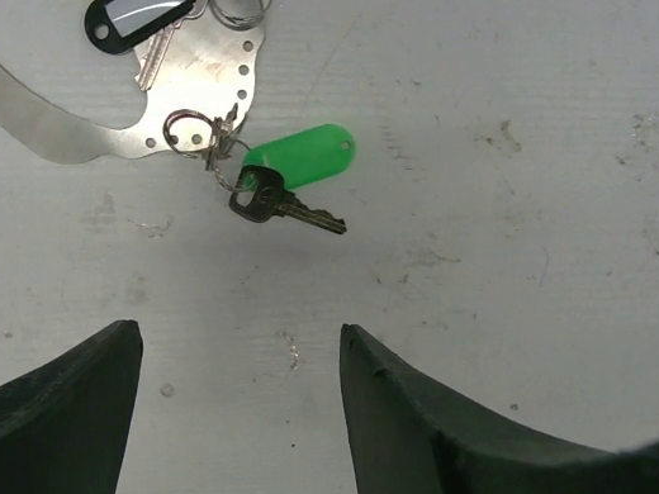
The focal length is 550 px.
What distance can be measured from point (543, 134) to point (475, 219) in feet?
0.150

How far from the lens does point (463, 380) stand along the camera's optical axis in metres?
0.268

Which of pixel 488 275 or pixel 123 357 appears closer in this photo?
pixel 123 357

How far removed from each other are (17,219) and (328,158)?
137mm

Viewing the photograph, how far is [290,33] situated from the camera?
0.230 meters

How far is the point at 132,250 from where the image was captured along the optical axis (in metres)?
0.233

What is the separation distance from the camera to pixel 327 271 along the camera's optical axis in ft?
0.817

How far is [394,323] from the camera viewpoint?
0.847 ft

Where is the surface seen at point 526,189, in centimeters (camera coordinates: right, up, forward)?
(8.6, 2.5, 25.7)

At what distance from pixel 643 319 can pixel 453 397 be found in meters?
0.222

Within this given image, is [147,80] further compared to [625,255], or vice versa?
[625,255]

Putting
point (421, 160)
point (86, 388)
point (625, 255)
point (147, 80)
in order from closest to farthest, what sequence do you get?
1. point (86, 388)
2. point (147, 80)
3. point (421, 160)
4. point (625, 255)

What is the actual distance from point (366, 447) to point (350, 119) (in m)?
0.160

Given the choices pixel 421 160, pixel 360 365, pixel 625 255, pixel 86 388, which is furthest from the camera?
pixel 625 255

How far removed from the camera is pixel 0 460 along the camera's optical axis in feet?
0.209

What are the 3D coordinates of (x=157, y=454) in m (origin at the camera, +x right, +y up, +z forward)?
(-0.082, -0.099, 0.251)

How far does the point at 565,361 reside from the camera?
27.5 cm

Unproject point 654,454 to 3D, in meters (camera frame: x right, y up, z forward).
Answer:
(0.021, -0.013, 0.038)

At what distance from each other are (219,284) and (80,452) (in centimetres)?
15.0

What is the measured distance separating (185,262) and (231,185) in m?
0.040

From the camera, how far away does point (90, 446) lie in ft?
0.324

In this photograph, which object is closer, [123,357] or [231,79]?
[123,357]

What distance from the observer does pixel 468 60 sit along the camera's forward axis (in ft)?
0.799
